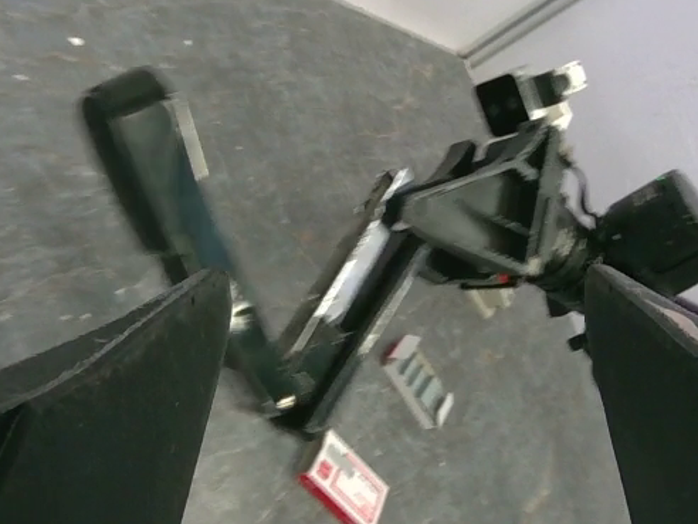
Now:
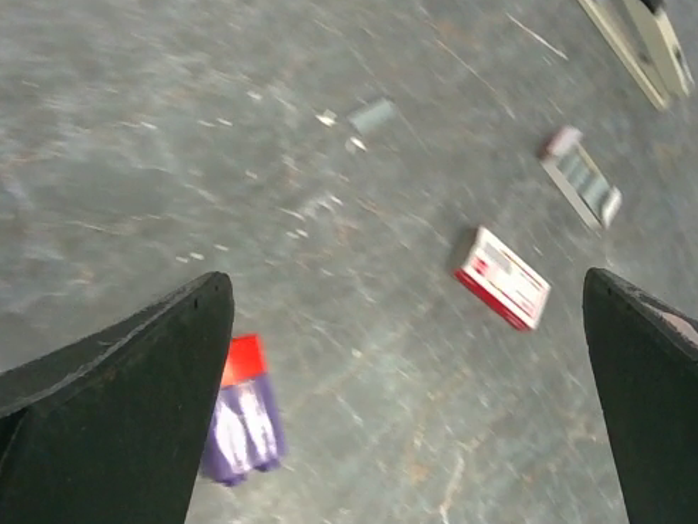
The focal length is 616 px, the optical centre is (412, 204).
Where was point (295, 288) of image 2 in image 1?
hidden
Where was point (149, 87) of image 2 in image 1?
[12, 278]
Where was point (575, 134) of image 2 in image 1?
[414, 339]
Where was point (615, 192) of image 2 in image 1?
[447, 394]
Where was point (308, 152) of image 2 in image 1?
hidden
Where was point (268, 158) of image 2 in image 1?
hidden
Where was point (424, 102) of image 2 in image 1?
[281, 305]
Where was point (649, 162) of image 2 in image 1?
[477, 367]
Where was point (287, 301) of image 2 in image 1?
hidden
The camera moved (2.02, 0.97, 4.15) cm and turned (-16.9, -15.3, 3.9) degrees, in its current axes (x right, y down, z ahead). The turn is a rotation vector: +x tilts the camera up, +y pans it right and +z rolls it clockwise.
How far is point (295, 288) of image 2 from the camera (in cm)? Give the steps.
In image 1: hidden, so can't triangulate
Depth ~ 33.8 cm
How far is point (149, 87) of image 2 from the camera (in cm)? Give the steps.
In image 1: (12, 278)
Lens distortion: small
Without the rotation = (12, 278) rotated by (16.9, 15.3, -3.9) degrees = (214, 115)
Shift in x = 214 - 149 = 65 px
Pixels from centre = 214 - 412 = -198 px
Depth = (focal length * move right - pixels from centre * move ahead) / shift = (616 * 2.02 - (-198) * 4.15) / 65 = (1244.32 - (-821.7)) / 65 = 2066.02 / 65 = 31.8 cm
